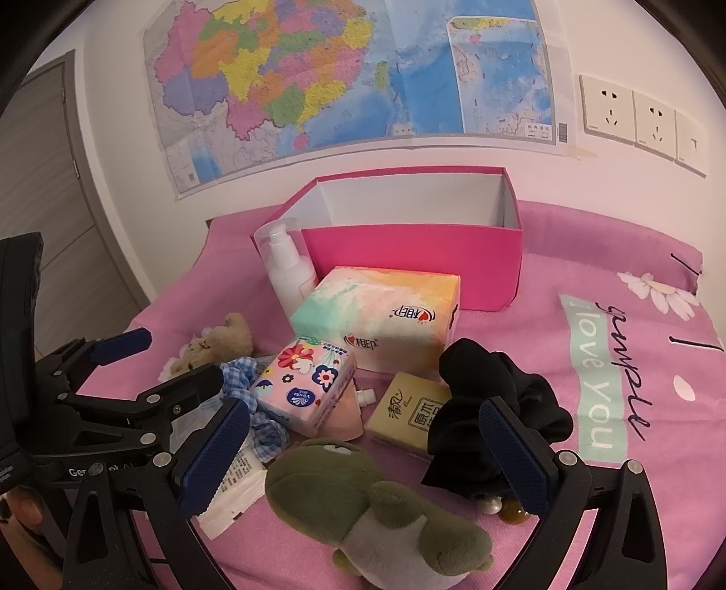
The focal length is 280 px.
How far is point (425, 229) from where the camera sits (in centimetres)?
21.9

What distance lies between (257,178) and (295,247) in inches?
14.70

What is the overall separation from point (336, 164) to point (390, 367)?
1.209 ft

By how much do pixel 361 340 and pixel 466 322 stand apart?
0.11m

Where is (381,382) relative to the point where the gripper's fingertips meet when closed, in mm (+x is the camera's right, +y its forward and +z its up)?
(12, 90, -14)

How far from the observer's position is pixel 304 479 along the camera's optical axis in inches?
4.53

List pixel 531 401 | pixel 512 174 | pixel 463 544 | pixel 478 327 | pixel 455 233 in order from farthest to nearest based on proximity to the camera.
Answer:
pixel 512 174 → pixel 478 327 → pixel 455 233 → pixel 531 401 → pixel 463 544

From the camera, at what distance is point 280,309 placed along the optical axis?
1.082 ft

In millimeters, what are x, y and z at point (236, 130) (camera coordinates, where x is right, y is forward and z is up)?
(-262, 427, 384)

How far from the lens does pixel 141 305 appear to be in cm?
112.3

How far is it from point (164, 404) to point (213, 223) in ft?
2.04

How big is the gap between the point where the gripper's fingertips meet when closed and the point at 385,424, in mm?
53

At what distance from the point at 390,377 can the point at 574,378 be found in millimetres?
155

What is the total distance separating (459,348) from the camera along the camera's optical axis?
0.505 ft

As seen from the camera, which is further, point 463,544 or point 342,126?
point 342,126

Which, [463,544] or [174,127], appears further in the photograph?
[174,127]

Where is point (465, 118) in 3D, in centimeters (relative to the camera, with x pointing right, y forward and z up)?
(13.7, 29.0, 27.3)

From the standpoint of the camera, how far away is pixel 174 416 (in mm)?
99

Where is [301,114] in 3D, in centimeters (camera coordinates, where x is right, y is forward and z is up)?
(-10.7, 36.8, 34.4)

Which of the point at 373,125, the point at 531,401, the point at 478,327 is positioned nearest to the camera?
the point at 531,401

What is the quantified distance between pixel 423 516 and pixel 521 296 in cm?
24.6

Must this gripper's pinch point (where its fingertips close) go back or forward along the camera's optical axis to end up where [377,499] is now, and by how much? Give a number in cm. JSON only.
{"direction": "back", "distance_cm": 2.4}

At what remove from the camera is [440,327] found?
0.608ft

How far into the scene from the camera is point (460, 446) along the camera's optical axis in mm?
122

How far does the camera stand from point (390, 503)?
4.05 inches

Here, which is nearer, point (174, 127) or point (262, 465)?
point (262, 465)

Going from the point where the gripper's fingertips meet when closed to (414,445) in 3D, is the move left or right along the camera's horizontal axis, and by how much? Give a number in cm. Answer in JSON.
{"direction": "right", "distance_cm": 2.9}
